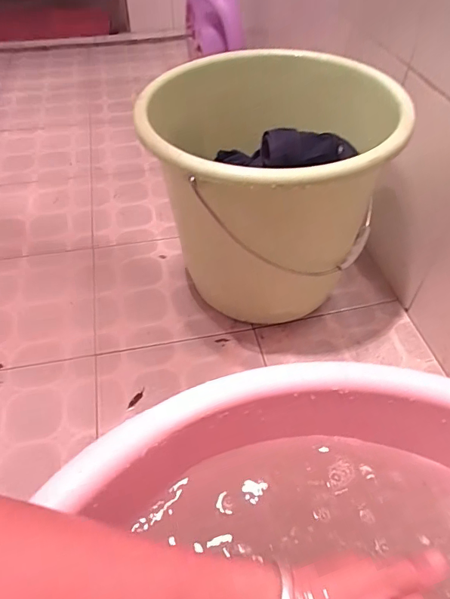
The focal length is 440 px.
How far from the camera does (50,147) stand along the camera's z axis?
3.418 feet

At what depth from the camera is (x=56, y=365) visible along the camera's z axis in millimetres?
638

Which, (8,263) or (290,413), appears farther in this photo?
(8,263)

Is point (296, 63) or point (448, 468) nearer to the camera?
point (448, 468)

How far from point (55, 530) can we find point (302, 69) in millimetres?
612

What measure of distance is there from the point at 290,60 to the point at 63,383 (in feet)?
1.814

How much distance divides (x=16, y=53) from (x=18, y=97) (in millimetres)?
314

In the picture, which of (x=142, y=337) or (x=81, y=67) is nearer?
(x=142, y=337)

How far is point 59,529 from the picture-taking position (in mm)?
244

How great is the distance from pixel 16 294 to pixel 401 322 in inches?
24.74

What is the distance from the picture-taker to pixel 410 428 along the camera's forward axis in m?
0.393

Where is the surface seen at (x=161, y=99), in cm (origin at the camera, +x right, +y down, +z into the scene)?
(-8.8, -27.8, 60.6)

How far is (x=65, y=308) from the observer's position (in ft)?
2.333

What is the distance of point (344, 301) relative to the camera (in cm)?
71.1

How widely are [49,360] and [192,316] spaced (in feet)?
0.734

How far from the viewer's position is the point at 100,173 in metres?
0.959

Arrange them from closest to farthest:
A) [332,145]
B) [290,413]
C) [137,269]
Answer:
[290,413] < [332,145] < [137,269]

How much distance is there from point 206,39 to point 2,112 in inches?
21.68

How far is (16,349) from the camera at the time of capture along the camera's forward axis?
0.653 meters

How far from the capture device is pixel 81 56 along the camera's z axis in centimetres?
137.8

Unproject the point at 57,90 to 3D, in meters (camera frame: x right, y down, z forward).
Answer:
(-0.472, -0.591, 1.227)

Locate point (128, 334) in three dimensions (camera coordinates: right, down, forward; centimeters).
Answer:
(-14.9, 5.4, 67.2)

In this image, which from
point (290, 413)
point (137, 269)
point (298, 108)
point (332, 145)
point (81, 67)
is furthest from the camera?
point (81, 67)
